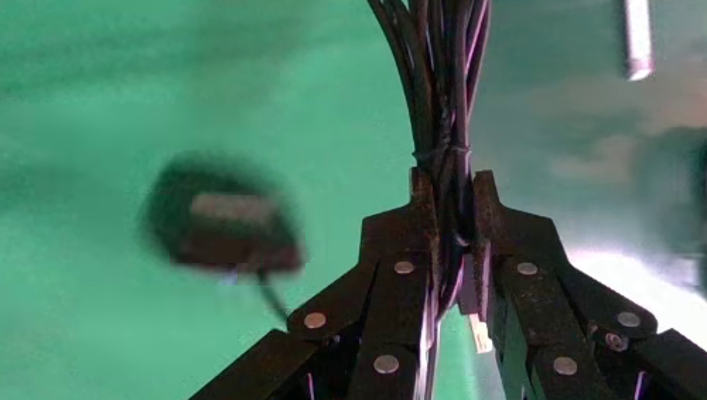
Measure point [118, 390] to the point at [222, 233], straight line. [millimeters] Format: JSON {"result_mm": 97}
how far away is point [75, 171] from the camera in this shot
[millimeters] Format: JSON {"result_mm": 315}
What's the z-distance of the point at [222, 233] from the camera? [millimeters] Format: JSON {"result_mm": 355}
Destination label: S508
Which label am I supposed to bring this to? It should go to the label S508.
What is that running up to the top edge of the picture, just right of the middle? It is a bundle of thin dark cables.
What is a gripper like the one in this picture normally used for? It is normally used for grasping and holding objects so they can be picked up or moved.
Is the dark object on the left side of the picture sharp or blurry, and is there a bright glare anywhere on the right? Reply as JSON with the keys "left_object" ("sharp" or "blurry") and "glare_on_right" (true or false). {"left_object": "blurry", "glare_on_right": true}
